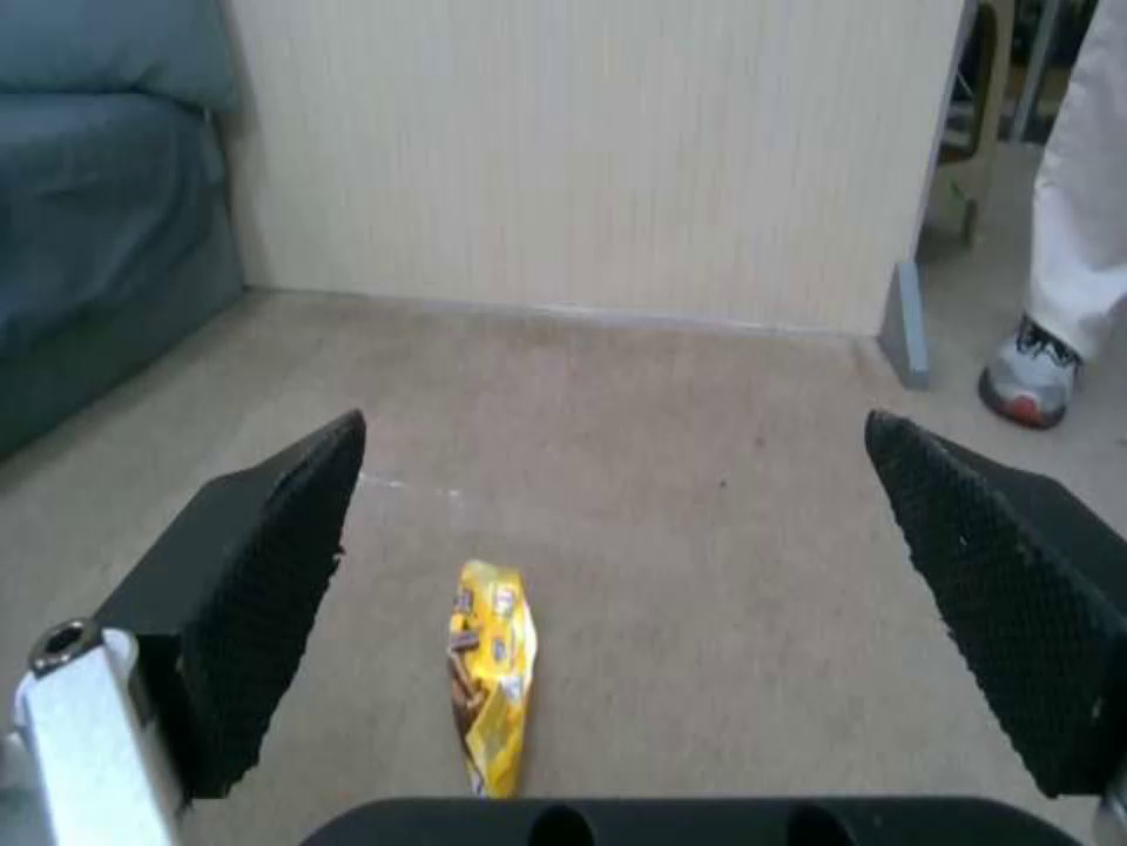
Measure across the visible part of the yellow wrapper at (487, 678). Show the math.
True size ≈ 7.0 cm
Opposite edges: (451, 676), (530, 682)
Size in pixels = √((530 - 451)² + (682 - 676)²) = 79 px
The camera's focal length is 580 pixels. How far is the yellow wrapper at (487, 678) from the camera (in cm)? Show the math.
Distance from the camera = focal length · true size / size in pixels = 580 · 7.0 / 79 = 51.4 cm
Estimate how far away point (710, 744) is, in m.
0.458
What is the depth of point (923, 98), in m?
0.800
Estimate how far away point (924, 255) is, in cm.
128.9
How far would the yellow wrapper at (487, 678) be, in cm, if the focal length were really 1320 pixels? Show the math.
Distance from the camera = focal length · true size / size in pixels = 1320 · 7.0 / 79 = 117.0 cm
